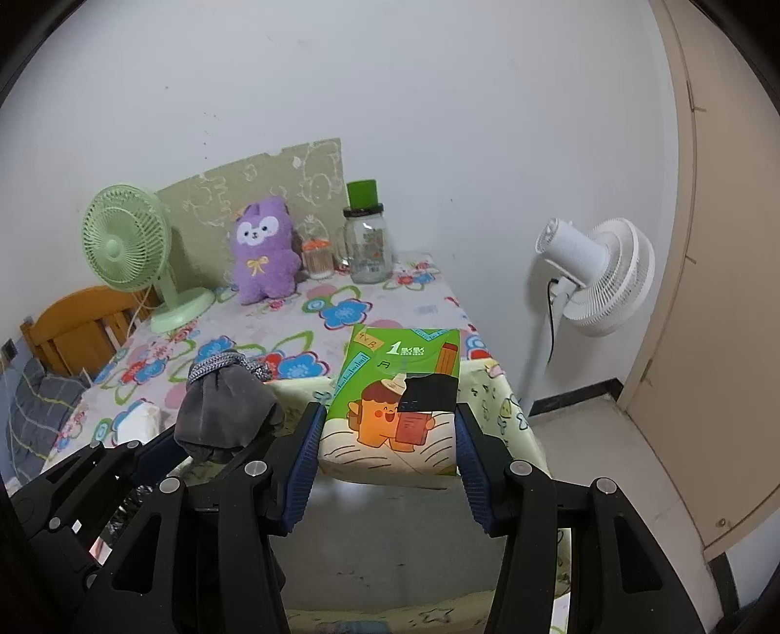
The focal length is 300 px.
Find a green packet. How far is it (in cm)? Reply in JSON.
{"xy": [388, 430], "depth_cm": 10.4}
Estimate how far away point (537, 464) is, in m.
0.125
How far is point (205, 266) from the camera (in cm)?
62.8
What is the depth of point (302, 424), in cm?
10.1
